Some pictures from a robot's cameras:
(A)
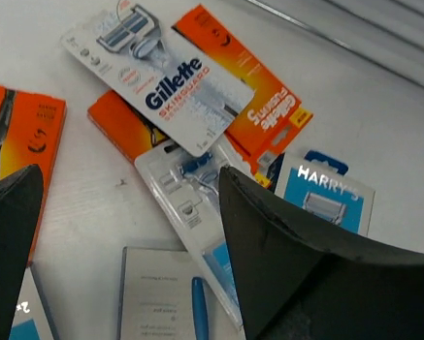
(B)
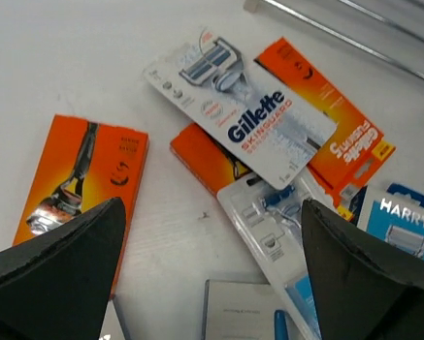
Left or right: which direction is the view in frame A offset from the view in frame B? right
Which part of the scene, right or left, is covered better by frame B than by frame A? left
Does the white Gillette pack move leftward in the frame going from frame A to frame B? no
